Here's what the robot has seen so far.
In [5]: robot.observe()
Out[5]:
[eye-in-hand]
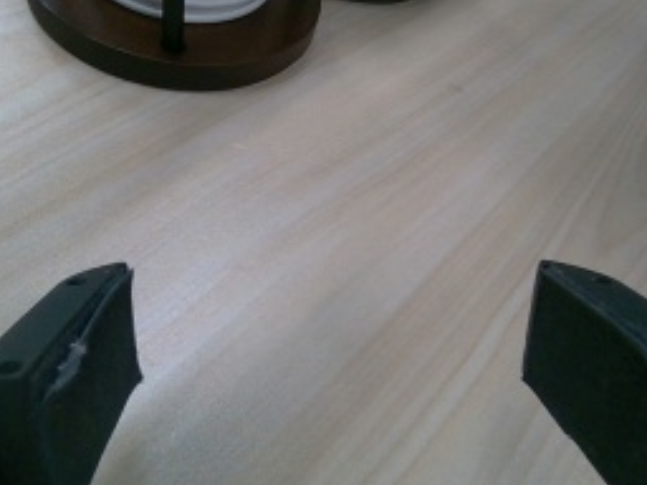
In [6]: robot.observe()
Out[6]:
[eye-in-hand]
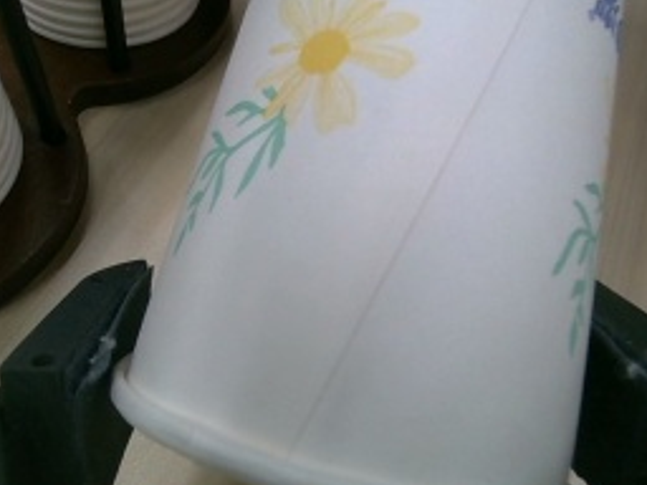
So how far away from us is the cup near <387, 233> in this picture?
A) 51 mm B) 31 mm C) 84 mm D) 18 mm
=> A
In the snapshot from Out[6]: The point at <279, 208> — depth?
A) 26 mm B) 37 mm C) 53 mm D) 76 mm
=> C
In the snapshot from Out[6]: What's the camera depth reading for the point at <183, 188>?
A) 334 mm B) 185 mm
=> B
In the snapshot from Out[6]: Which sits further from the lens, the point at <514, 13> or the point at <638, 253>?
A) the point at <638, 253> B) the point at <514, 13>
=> A
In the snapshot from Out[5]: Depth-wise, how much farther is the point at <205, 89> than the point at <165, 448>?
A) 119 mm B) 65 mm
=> B
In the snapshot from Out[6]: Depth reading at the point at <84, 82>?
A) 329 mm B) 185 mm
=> B
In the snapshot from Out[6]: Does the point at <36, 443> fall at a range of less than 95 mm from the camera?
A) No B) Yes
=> B
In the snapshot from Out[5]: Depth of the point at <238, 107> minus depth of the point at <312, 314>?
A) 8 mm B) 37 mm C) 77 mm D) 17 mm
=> B
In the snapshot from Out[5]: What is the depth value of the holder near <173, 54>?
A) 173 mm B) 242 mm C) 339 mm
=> A
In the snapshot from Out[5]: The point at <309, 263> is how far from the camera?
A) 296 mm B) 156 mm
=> B
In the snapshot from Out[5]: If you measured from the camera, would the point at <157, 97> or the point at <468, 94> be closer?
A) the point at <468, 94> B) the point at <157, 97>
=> B
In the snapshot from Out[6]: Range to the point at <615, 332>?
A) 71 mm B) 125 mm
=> A
